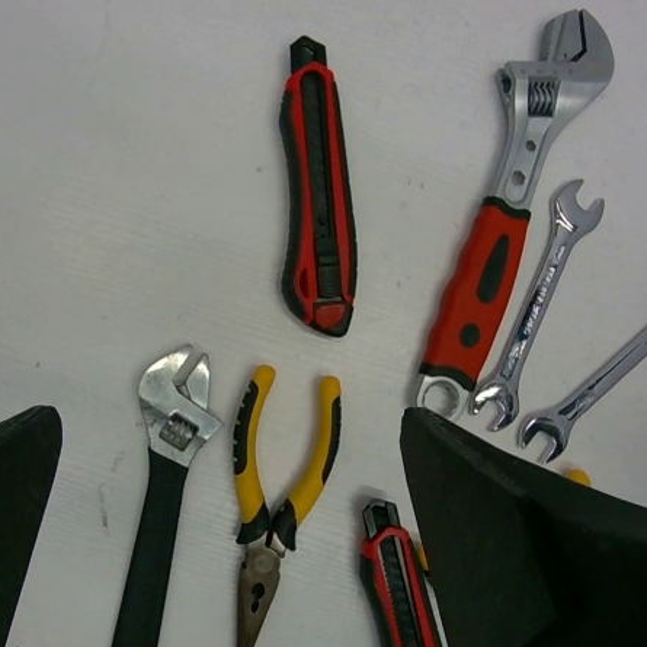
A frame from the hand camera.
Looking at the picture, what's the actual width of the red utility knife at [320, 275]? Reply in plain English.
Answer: The real width of the red utility knife at [320, 275] is roughly 1.2 in.
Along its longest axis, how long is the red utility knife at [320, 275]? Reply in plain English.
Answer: Taking its longest dimension, the red utility knife at [320, 275] measures about 6.1 in.
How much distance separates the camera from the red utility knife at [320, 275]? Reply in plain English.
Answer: The image puts the red utility knife at [320, 275] at a depth of 11.8 in.
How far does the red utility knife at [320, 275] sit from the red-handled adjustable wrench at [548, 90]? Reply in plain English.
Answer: The red utility knife at [320, 275] lies at a distance from the red-handled adjustable wrench at [548, 90] of about 6.8 in.
